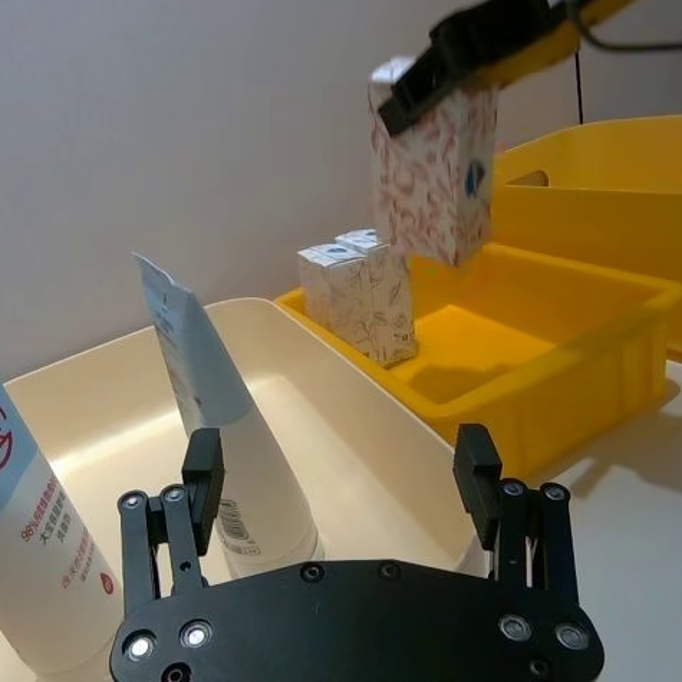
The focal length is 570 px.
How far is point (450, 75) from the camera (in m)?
0.220
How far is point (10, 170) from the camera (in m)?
0.397
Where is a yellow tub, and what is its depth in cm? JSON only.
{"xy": [664, 197], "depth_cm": 32.9}
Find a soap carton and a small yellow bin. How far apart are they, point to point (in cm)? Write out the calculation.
Soap carton: pixel (434, 168), depth ≈ 26.3 cm
Small yellow bin: pixel (566, 358), depth ≈ 28.7 cm
Gap in the image plane ≈ 11.5 cm
Depth gap = 28.7 - 26.3 = 2.4 cm
Straight-line distance = √(gap in the image plane² + depth gap²) = √(11.5² + 2.4²) = 11.7 cm
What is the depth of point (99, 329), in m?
0.455
